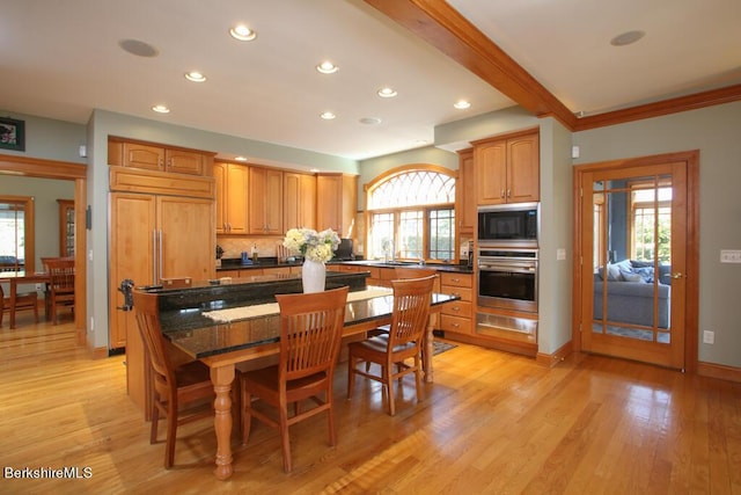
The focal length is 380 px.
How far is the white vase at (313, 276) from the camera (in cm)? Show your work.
Opposite edges: (313, 260), (313, 293)
Physical span ≈ 24.0 cm
Span in pixels = 293 - 260 = 33 px
Distance from the camera = focal length × physical span / span in pixels = 380 × 24.0 / 33 = 276.4 cm
